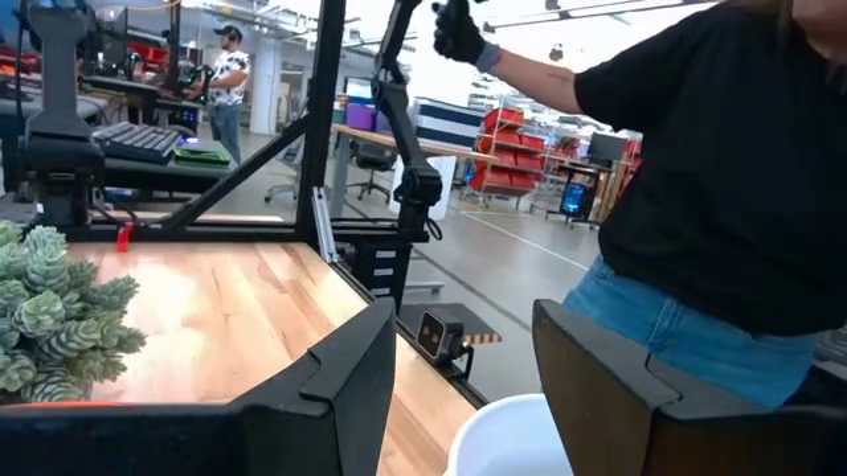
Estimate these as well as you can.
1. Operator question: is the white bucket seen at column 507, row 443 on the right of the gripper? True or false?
True
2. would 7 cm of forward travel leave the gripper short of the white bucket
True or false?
True
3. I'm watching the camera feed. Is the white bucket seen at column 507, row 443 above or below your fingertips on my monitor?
Below
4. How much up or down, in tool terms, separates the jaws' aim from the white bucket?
13.1 cm down
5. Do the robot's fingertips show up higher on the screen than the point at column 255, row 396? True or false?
True
